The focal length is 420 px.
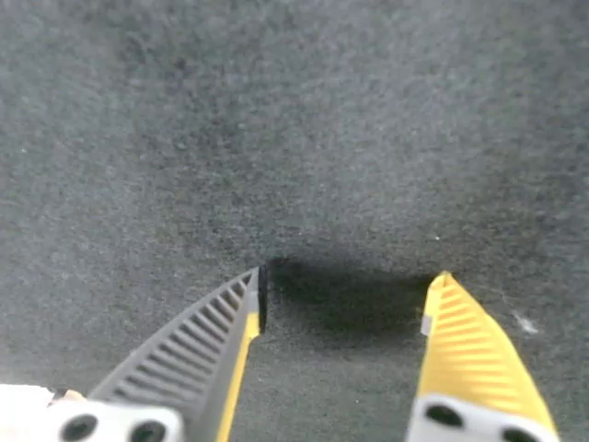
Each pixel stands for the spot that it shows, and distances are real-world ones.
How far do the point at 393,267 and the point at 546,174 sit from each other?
0.150 feet

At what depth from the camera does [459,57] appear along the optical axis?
81 millimetres

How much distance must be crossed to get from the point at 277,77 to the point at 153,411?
0.227ft

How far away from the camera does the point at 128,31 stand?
0.09m

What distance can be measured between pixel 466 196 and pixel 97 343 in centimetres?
16.2

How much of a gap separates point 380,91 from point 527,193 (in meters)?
0.04

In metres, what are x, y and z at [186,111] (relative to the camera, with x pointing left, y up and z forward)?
(0.023, 0.024, 0.097)

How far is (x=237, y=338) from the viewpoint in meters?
0.10

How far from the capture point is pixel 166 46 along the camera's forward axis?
90 millimetres

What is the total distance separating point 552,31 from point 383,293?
3.15 inches

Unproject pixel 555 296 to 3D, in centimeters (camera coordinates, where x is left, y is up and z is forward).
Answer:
(-7.6, -2.3, 11.8)

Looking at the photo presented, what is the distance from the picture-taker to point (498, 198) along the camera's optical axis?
10.1 cm

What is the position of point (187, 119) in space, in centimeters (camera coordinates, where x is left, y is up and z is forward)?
(2.3, 2.3, 9.9)

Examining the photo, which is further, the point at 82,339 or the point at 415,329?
the point at 82,339

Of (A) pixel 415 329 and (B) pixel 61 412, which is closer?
(B) pixel 61 412

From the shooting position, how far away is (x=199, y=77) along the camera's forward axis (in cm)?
9.3

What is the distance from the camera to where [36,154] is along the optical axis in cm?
11.5

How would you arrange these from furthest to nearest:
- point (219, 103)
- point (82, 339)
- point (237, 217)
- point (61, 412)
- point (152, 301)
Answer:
point (82, 339), point (152, 301), point (237, 217), point (219, 103), point (61, 412)

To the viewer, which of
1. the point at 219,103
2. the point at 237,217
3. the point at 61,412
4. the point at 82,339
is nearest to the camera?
the point at 61,412

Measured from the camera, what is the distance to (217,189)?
4.41 inches

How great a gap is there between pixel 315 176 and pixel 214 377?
5.3 centimetres

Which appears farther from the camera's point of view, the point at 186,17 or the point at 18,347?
the point at 18,347

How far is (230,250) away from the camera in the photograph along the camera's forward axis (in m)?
0.13
